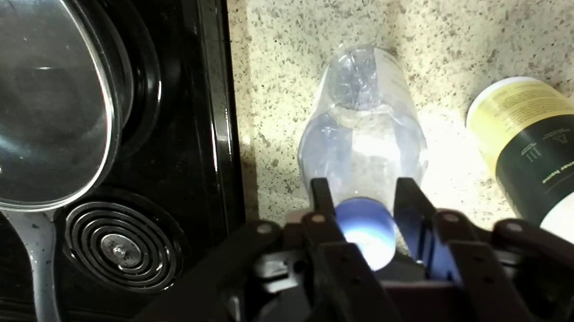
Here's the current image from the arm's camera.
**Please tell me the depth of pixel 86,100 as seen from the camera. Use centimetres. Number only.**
35.8

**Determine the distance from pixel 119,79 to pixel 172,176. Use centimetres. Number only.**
13.4

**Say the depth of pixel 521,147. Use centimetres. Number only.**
26.3

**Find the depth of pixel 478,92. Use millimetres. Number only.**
363

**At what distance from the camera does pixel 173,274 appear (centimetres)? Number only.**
47.0

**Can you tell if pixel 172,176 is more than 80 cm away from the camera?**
No

